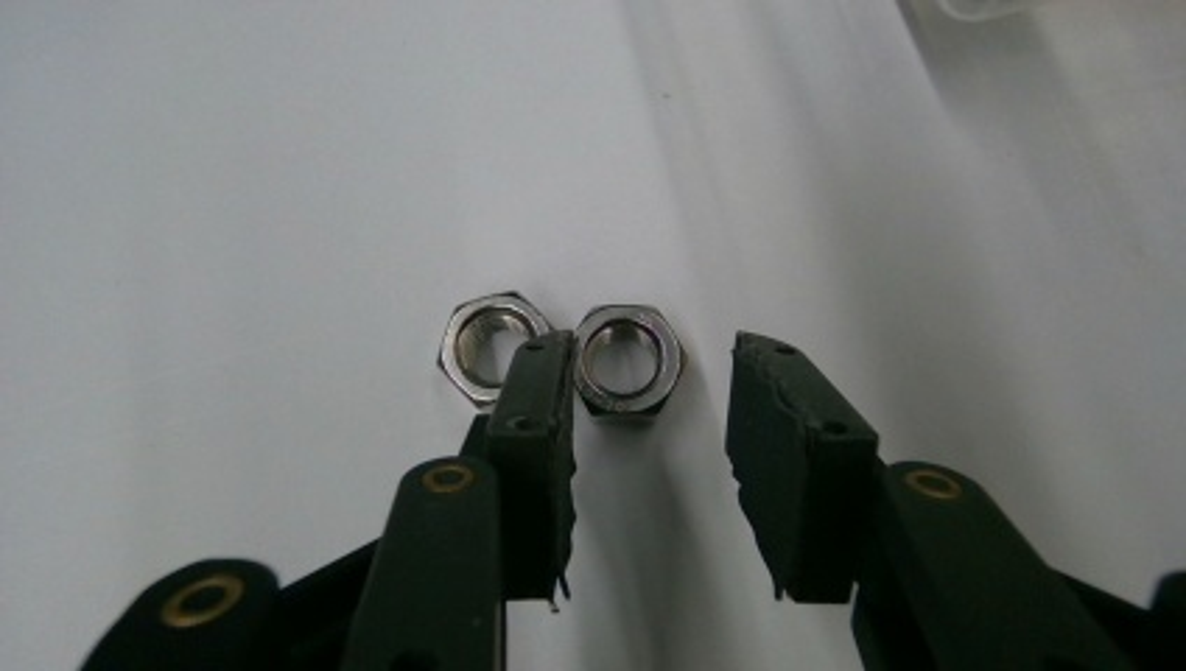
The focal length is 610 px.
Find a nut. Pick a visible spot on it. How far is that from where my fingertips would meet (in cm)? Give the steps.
Where the fingertips would meet: at (640, 370), depth ≈ 11.2 cm
Nut: at (499, 314), depth ≈ 11.9 cm
Ahead = object depth − fingertip depth = 11.9 − 11.2 = 0.7 cm
Right of the fingertips ≈ -2.7 cm
Down from the fingertips ≈ -1.1 cm
Straight-line distance = √(ahead² + right² + down²) = √(0.7² + (-2.7)² + (-1.1)²) = 3.0 cm
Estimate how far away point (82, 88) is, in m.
0.146
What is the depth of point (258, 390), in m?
0.124
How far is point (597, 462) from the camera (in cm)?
11.9
